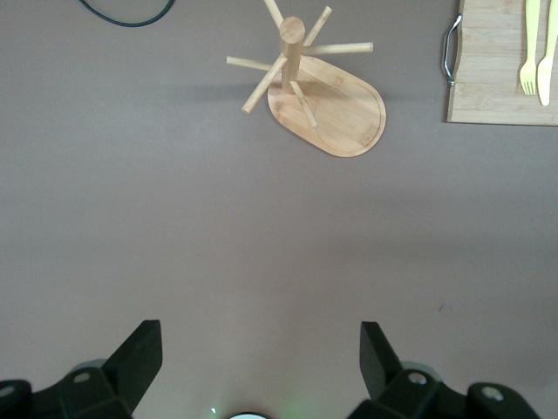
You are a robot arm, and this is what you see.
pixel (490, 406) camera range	9 cm.
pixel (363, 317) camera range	67 cm.
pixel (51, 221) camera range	65 cm.
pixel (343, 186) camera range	63 cm.
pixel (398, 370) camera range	11 cm.
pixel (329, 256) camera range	65 cm.
